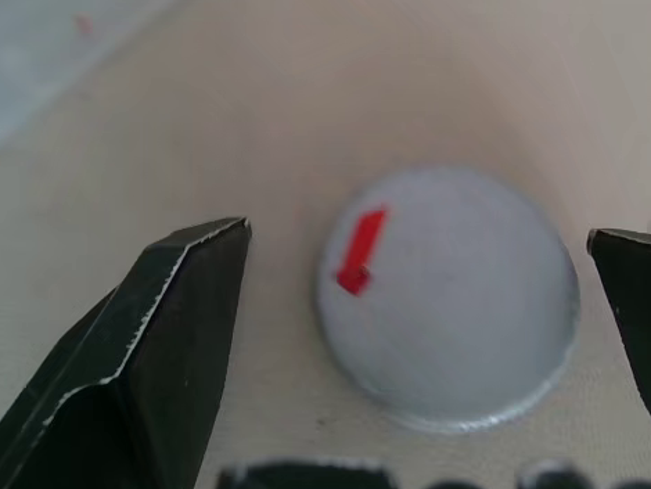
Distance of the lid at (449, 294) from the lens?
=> Approx. 3.9 in
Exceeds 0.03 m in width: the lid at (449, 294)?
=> Yes
